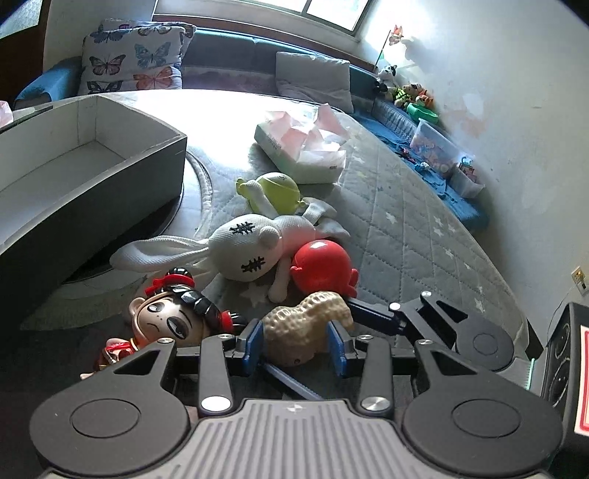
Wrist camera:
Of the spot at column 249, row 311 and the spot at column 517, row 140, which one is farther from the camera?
the spot at column 517, row 140
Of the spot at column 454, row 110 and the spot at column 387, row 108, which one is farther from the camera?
the spot at column 387, row 108
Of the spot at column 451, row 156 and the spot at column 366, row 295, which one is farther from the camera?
the spot at column 451, row 156
